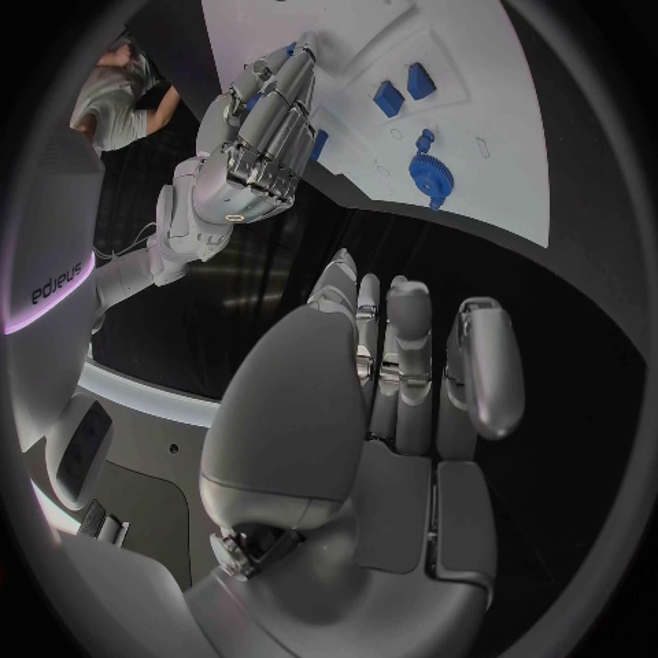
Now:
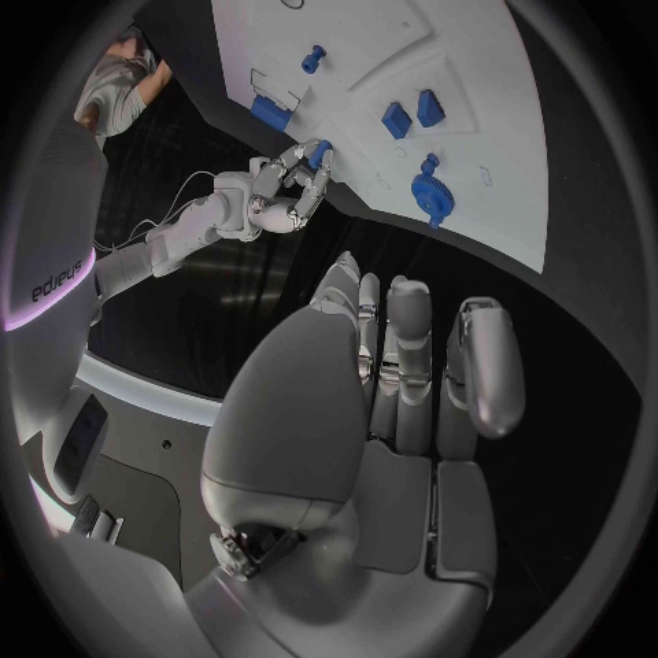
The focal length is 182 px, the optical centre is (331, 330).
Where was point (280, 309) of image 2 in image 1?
[281, 309]
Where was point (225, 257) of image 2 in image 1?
[226, 260]
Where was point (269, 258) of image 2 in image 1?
[270, 258]
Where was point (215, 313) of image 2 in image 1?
[218, 316]
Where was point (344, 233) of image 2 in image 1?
[344, 228]
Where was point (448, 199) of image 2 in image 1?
[447, 178]
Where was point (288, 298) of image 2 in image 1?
[289, 298]
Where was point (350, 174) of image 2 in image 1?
[347, 164]
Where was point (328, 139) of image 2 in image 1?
[323, 128]
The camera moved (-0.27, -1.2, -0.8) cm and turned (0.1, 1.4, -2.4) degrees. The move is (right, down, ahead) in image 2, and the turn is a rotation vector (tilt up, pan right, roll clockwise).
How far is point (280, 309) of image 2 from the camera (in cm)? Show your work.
Same point in image 1: (281, 309)
Lens distortion: small
With the camera's turn undone = (281, 309) rotated by (-0.1, -1.4, 2.4) degrees = (277, 307)
Disparity in x = 277 - 280 = -3 px, too small to triangulate
Depth: about 106.3 cm
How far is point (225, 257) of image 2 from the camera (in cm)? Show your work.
Same point in image 1: (226, 260)
Lens distortion: too large to triangulate
Depth: about 82.6 cm
